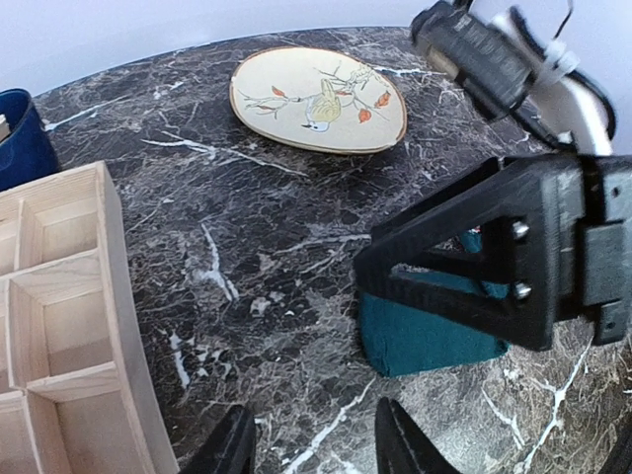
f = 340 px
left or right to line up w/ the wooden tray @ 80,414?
Left.
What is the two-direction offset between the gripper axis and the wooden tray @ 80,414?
Left: 0.16 metres, then down: 0.10 metres.
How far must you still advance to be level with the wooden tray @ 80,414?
0.05 metres.
